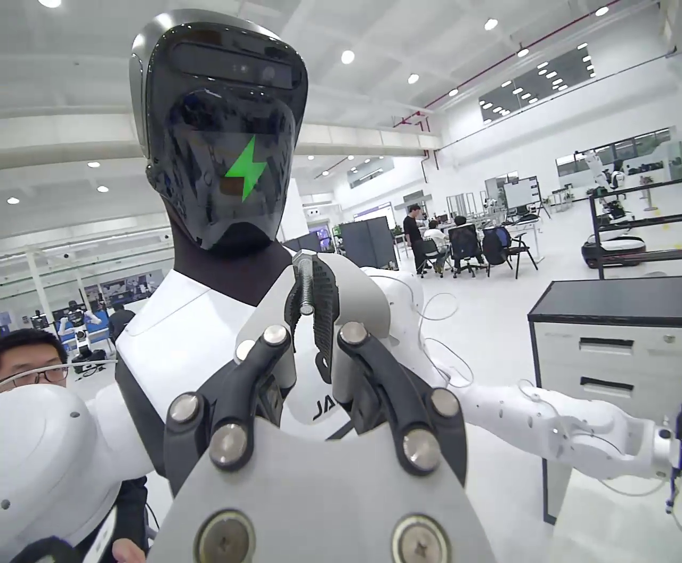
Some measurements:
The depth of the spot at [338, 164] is 6.5 m.
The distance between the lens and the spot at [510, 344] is 2.1 m.
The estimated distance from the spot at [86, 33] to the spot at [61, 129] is 1.2 m.
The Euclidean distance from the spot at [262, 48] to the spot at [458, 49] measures 6.2 m.
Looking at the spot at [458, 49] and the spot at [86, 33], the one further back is the spot at [458, 49].
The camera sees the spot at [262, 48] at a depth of 0.2 m.
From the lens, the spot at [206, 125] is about 0.2 m away.
